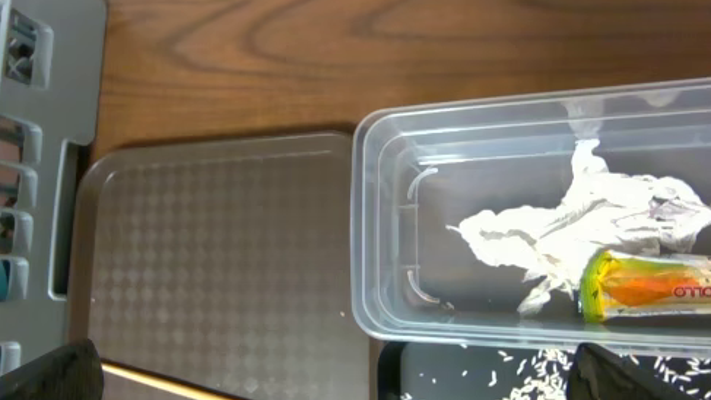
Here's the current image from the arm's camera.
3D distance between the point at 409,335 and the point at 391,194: 0.110 metres
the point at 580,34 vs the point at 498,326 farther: the point at 580,34
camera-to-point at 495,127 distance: 0.318 metres
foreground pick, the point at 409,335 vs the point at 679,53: the point at 409,335
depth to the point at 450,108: 0.295 metres
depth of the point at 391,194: 0.337 metres
